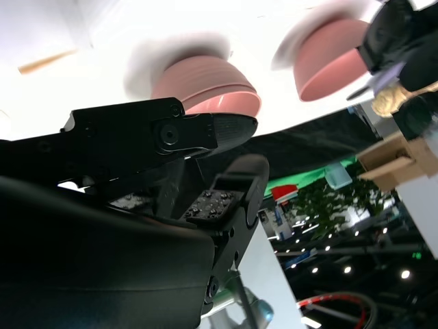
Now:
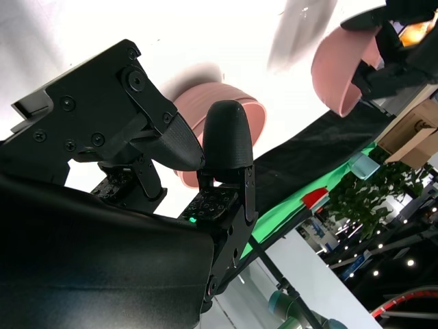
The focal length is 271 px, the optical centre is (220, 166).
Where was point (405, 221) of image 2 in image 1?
[356, 233]
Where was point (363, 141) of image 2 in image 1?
[345, 153]
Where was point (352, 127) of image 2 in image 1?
[340, 136]
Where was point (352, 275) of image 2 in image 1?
[293, 266]
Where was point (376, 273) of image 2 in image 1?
[315, 270]
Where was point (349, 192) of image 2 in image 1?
[317, 193]
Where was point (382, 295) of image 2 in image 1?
[314, 289]
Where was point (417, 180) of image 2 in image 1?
[380, 201]
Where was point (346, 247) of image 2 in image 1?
[297, 241]
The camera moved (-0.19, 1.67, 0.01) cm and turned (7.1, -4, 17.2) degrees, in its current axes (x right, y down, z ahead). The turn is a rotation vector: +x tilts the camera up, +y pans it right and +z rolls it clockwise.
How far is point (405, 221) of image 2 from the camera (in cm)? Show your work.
In image 1: (356, 233)
Lens distortion: small
Without the rotation = (356, 233) rotated by (-7.1, 4, -17.2) degrees = (405, 223)
Shift in y = 223 - 221 = 2 px, too small to triangulate
Estimated depth ≈ 404.4 cm
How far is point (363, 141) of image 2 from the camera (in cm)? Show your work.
In image 1: (345, 153)
Lens distortion: small
Without the rotation = (345, 153) rotated by (-7.1, 4, -17.2) degrees = (363, 146)
Shift in y = 146 - 141 = 5 px, too small to triangulate
Estimated depth ≈ 90.2 cm
